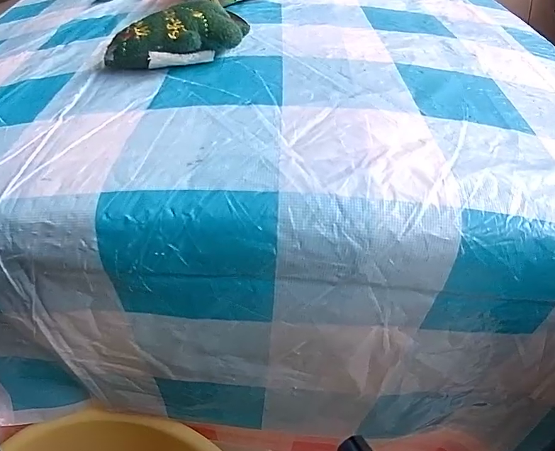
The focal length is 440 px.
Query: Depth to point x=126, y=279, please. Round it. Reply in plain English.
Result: Point x=126, y=279 has a depth from the camera of 14 centimetres.
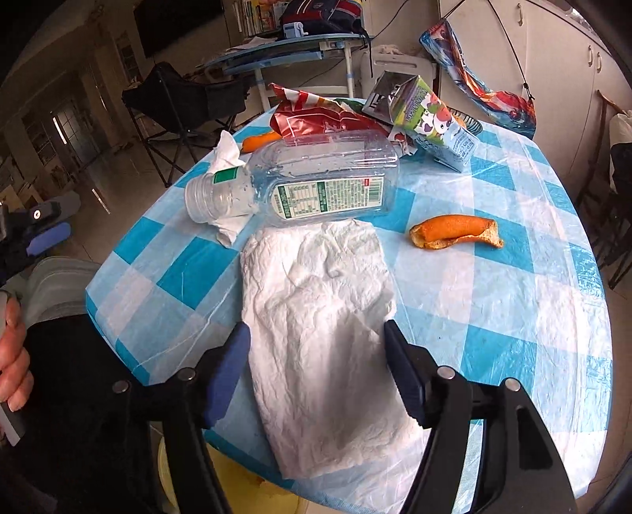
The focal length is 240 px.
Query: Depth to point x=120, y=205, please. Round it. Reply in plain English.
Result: Point x=120, y=205 has a depth from the camera of 130 centimetres.
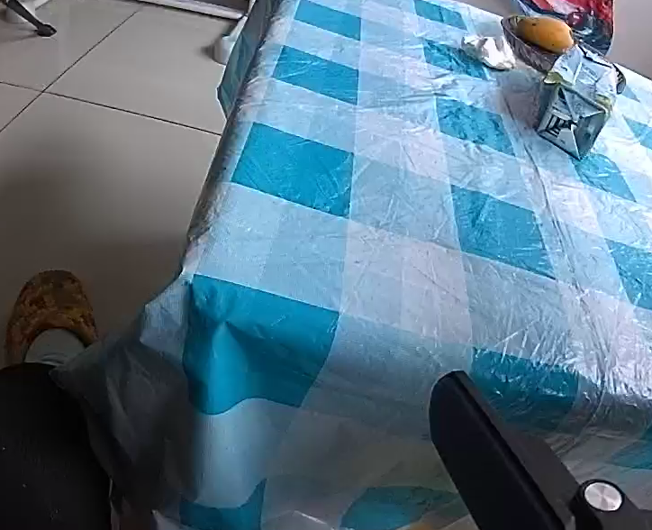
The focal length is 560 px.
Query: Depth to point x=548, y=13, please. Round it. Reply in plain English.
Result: Point x=548, y=13 has a depth from the camera of 122 centimetres.
